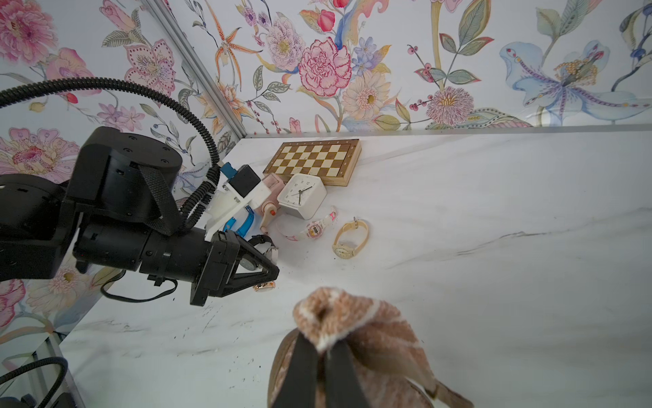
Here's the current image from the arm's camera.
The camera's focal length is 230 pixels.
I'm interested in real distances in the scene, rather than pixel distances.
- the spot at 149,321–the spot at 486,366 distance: 586mm
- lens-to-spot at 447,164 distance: 446mm
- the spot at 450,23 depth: 411mm
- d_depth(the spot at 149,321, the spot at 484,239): 137mm
